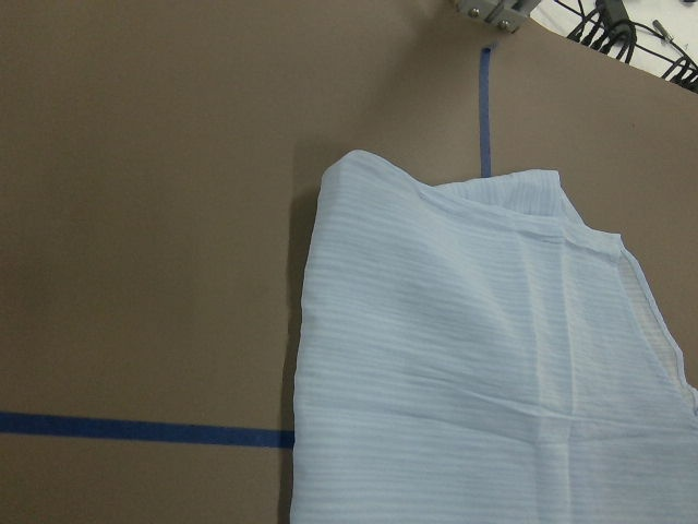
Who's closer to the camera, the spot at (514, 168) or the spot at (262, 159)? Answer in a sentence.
The closer one is the spot at (262, 159).

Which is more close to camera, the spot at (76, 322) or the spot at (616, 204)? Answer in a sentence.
Pretty sure it's the spot at (76, 322).

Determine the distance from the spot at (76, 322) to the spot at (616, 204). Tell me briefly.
Close to 44.6 cm.

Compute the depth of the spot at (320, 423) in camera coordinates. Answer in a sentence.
The spot at (320, 423) sits about 30.5 cm away.

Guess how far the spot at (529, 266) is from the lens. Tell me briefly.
Roughly 40.4 cm.

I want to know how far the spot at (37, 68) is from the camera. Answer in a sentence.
That's 30.4 cm.

